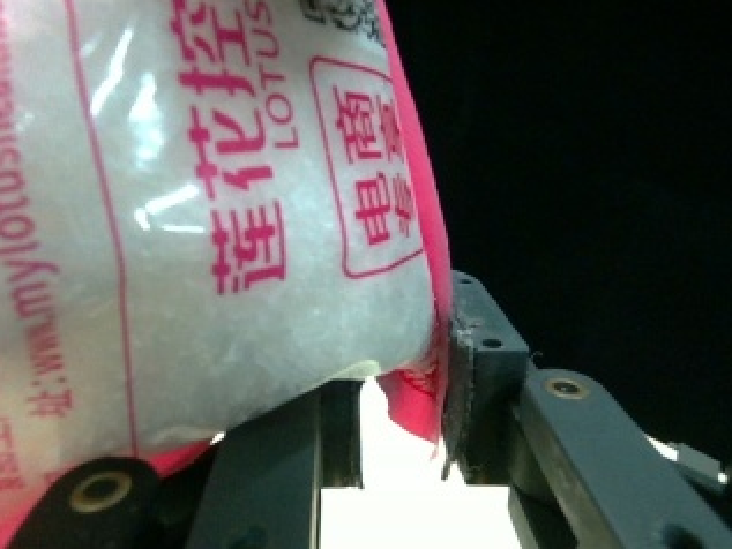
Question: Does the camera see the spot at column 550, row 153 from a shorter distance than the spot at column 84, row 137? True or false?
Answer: false

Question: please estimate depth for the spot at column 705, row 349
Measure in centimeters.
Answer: ~26.9 centimeters

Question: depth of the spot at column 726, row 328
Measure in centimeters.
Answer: ~26.4 centimeters

